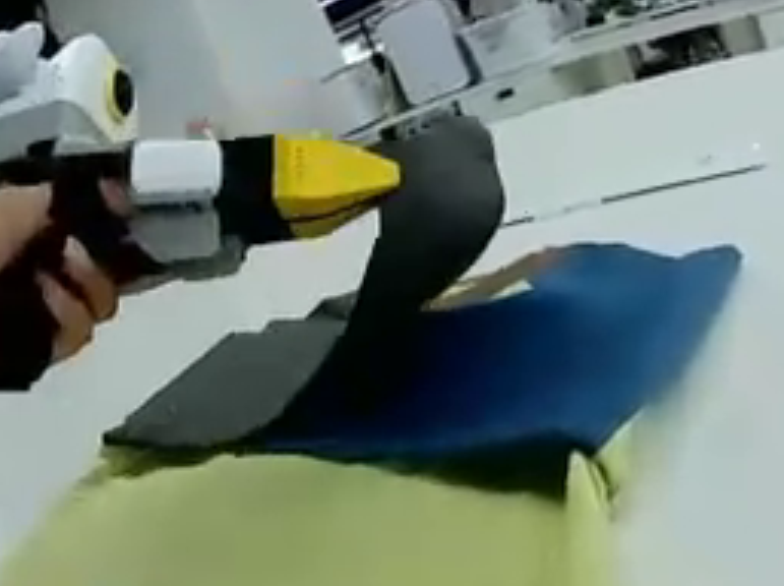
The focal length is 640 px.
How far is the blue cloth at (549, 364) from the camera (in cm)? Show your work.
Physical span ≈ 17.9 cm
Edges: (340, 460), (734, 280)
Span in the image = sqrt((734 - 340)^2 + (460 - 280)^2) = 433 px
Distance = focal length * physical span / span in the image = 640 * 17.9 / 433 = 26.5 cm
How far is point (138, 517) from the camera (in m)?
0.275
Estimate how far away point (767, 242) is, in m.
0.285
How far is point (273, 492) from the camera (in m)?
0.250
